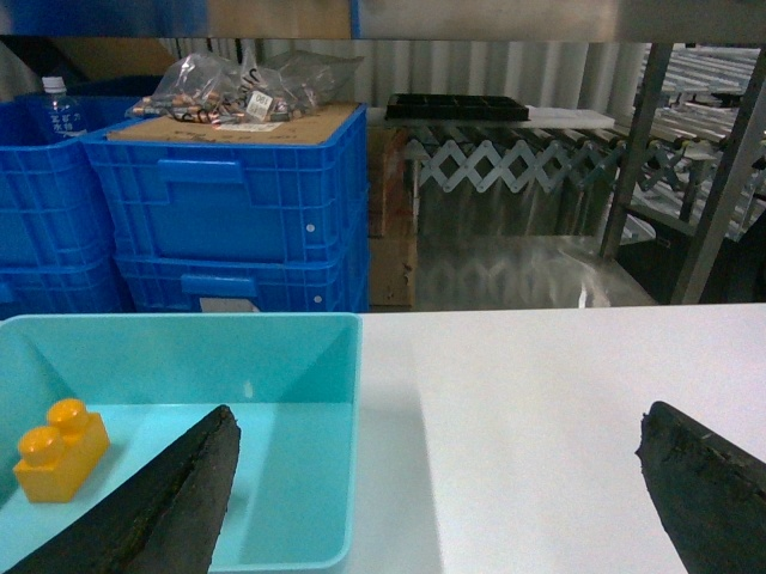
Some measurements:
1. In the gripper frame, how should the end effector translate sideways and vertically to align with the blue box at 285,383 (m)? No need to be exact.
You'd move 0.11 m left and 0.23 m down.
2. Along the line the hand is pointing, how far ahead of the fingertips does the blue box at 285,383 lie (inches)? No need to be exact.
Around 11 in forward.
